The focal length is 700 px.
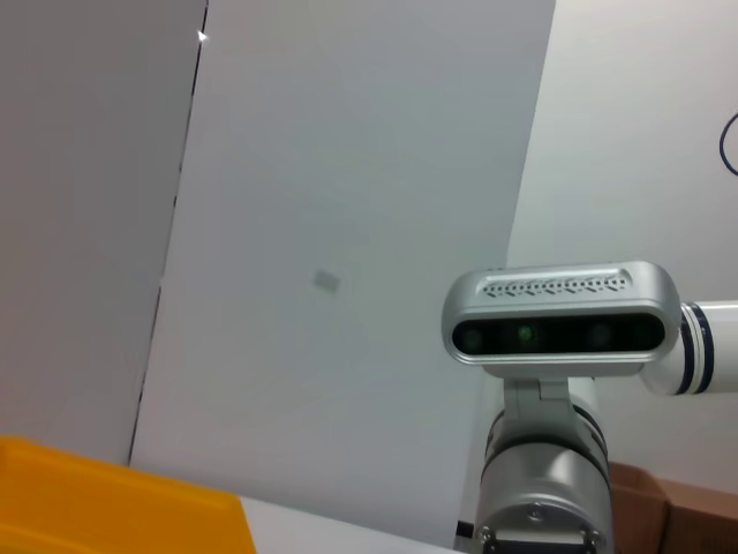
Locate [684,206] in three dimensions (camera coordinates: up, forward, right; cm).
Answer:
(23.4, 223.5, 101.7)

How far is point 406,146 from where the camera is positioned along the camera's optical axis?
2.673ft

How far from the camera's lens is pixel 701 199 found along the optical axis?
7.311 ft

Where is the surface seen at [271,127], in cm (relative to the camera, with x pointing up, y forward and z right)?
(18.1, 83.3, -10.6)

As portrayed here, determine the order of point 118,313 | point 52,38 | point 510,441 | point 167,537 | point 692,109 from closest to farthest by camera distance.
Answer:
point 510,441, point 167,537, point 52,38, point 118,313, point 692,109

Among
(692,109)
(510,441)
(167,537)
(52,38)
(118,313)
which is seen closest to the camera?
(510,441)

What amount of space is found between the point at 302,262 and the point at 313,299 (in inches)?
1.80

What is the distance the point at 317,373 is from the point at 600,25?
1.83 meters

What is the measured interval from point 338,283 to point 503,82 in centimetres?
29.7

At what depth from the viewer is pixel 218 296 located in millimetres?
846

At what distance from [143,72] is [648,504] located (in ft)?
7.30

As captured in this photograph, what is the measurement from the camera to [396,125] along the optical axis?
0.81m

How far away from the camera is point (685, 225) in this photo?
7.355 ft

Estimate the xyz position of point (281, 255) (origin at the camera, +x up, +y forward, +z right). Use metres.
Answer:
(0.029, 0.836, -0.095)

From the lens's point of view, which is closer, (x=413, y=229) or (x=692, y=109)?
(x=413, y=229)

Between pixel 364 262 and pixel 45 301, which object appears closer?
pixel 45 301

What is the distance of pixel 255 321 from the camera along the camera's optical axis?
84.1cm

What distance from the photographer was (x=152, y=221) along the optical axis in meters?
0.80

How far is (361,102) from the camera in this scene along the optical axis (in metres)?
0.82

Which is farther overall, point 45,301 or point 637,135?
point 637,135

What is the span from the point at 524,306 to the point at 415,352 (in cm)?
54.5

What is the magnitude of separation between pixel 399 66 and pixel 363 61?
0.04 m

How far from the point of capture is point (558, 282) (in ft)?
0.94
